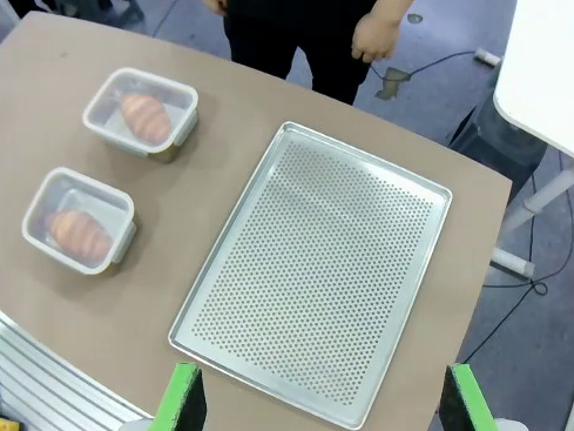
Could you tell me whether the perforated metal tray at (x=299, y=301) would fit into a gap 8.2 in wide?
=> No
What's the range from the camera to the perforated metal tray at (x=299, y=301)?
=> 62.0 cm
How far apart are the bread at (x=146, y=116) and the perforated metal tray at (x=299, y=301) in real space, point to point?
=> 42.9 cm
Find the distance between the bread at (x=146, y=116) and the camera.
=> 69.1 cm
